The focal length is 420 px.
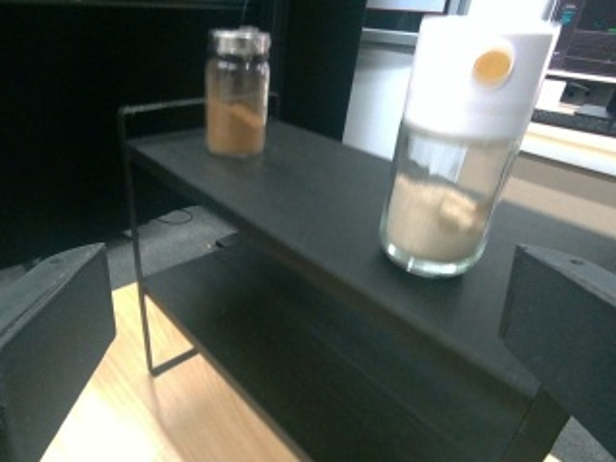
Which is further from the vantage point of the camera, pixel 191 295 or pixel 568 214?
pixel 568 214

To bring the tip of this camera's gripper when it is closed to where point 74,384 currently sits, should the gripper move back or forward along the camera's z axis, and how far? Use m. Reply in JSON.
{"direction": "back", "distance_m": 0.038}

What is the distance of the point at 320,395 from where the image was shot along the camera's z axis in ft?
1.22

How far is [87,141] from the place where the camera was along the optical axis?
1.04 metres

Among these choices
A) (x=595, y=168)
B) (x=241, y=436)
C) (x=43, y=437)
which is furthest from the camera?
(x=595, y=168)

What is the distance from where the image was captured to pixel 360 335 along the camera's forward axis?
44.7 centimetres

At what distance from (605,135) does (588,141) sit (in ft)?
0.23

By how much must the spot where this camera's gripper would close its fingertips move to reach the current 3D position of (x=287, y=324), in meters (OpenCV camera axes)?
(-0.021, 0.094, 0.337)

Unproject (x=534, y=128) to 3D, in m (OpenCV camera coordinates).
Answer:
(0.769, -0.353, 1.504)

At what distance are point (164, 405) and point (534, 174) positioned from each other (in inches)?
56.98

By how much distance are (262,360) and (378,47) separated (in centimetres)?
166.3

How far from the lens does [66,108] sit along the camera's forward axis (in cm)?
97.4

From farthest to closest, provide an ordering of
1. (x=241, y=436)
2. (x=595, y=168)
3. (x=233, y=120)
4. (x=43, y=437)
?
(x=595, y=168) > (x=241, y=436) > (x=233, y=120) > (x=43, y=437)

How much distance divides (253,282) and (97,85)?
0.81 metres

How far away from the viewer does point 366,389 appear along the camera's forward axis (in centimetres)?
38.5

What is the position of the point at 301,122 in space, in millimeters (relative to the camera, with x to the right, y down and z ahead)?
(-27, -384, 1483)

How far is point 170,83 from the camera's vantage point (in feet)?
3.83

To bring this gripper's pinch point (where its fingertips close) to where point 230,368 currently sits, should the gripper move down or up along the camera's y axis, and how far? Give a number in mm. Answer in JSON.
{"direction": "down", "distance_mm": 123}

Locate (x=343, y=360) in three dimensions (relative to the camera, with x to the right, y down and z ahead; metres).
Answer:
(0.034, 0.127, 0.413)

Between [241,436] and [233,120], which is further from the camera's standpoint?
[241,436]

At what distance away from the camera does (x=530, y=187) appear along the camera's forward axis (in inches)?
61.01

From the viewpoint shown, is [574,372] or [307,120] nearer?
[574,372]

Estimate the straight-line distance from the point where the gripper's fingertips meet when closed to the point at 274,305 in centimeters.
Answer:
37.3

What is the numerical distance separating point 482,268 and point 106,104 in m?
1.05

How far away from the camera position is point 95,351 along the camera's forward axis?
8.3 cm

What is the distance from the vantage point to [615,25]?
5.342ft

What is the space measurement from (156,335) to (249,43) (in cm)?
47.2
